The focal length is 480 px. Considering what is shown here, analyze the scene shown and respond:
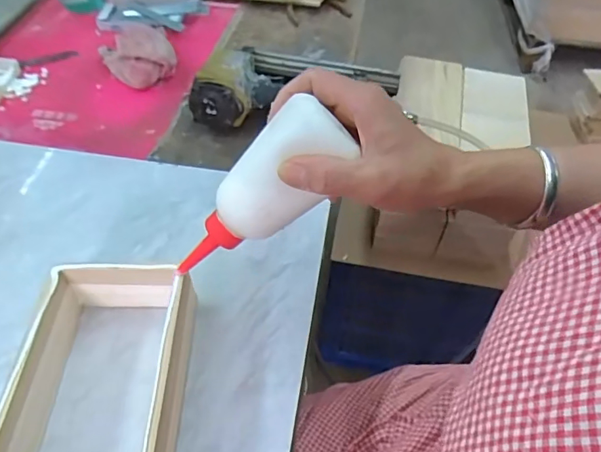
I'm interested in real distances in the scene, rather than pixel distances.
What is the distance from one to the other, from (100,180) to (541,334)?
445mm

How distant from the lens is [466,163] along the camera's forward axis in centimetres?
32.2

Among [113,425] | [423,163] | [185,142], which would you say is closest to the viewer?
[423,163]

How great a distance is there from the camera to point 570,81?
72.58 inches

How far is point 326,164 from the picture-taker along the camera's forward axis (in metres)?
0.297

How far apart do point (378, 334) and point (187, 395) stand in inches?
25.75

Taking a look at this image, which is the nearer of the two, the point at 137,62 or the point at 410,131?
the point at 410,131

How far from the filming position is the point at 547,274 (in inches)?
7.38

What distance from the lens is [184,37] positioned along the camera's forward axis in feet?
2.313

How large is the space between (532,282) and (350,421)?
0.279m

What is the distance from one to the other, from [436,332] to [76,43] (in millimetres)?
779

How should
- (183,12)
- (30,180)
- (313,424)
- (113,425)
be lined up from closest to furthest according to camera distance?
(113,425) → (313,424) → (30,180) → (183,12)

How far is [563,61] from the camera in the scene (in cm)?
185.3

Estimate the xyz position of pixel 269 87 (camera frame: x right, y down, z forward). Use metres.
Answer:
(-0.035, -0.160, 0.555)

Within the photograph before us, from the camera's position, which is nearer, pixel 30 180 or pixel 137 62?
pixel 30 180

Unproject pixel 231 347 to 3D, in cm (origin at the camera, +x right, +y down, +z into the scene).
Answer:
(-5.5, 9.7, 38.3)

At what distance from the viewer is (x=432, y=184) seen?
314mm

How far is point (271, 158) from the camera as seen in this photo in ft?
0.996

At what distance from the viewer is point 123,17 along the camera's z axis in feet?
2.395

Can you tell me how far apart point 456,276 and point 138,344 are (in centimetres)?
54.4

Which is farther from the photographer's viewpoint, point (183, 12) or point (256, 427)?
point (183, 12)

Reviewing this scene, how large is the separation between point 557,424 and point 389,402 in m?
0.302

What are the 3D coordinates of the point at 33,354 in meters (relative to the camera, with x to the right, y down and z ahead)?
(-0.181, 0.087, 0.325)
